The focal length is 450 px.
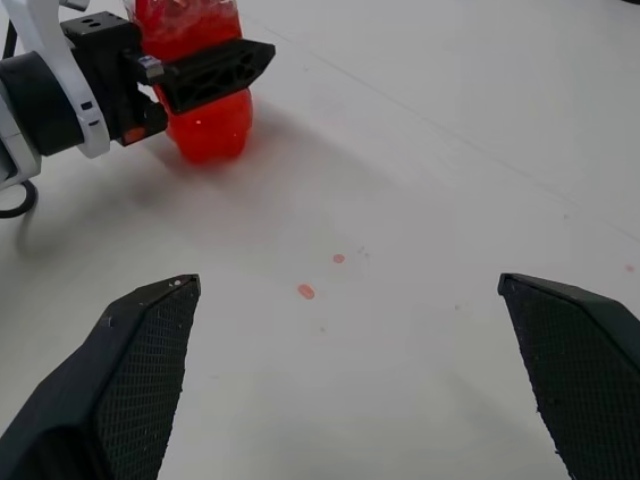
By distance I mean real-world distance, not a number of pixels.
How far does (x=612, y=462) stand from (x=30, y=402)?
0.281 ft

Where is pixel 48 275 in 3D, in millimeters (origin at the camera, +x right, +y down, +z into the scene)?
(-153, 20, 244)

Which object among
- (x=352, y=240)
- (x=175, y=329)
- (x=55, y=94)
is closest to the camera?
(x=175, y=329)

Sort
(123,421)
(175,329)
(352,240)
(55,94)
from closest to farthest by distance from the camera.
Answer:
(123,421)
(175,329)
(55,94)
(352,240)

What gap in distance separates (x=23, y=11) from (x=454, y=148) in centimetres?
25.4

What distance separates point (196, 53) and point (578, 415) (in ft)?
0.771

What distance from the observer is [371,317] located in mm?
224

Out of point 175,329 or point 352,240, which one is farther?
point 352,240

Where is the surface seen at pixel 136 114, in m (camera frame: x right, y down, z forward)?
(-0.099, -0.068, 0.238)

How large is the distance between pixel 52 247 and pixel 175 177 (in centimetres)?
8.5

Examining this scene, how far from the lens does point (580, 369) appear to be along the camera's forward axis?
76 millimetres

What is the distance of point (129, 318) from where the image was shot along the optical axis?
7.3cm

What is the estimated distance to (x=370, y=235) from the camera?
259mm

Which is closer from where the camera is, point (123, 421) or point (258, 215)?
point (123, 421)

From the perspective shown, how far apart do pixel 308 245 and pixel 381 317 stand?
0.198 feet

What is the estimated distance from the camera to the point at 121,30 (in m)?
0.219

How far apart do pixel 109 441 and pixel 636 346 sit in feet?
0.256

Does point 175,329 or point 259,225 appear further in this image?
point 259,225

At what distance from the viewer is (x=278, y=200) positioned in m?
0.279

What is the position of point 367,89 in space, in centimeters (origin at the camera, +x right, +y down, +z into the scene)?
(3.7, -12.0, 35.9)

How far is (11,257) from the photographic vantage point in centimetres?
25.3

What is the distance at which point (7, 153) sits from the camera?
0.679 ft

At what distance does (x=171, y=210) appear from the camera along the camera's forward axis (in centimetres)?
27.4
